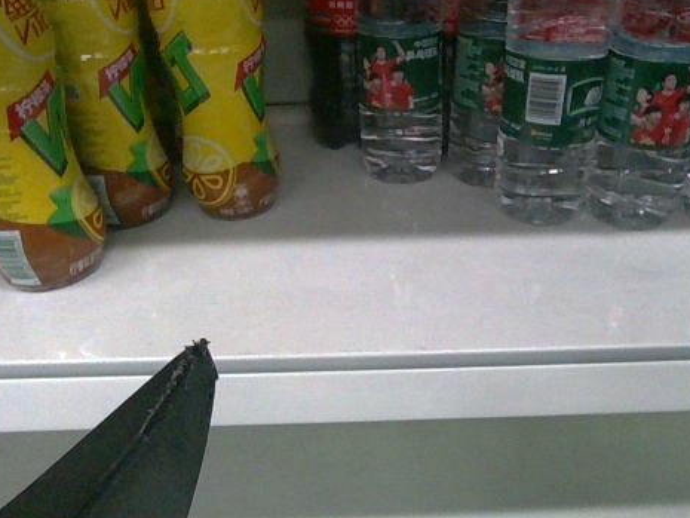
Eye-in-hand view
**Looking at this photo, what's the depth of the spot at column 83, row 365 (cm)?**
31.7 centimetres.

**Answer this for the image: the spot at column 333, row 386 closer to the camera than the spot at column 77, row 101?**
Yep.

**Am I right that the cola bottle at column 331, row 14 is closer to the camera than the spot at column 31, row 284, or not?**
Nope.

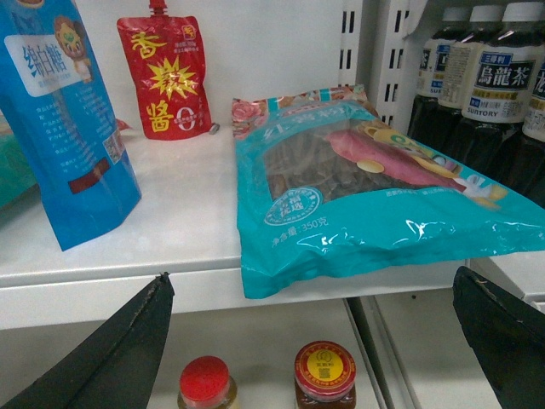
**Looking at this photo, what's the depth of the red pouch at column 165, row 76 (cm)?**
43.7 centimetres.

**Answer this for the image: the teal snack bag at column 365, row 192 closer to the camera than the spot at column 130, row 97?**
Yep.

**Am I right that the spot at column 160, row 357 is closer to the camera than the spot at column 2, row 97, or not?**
Yep.

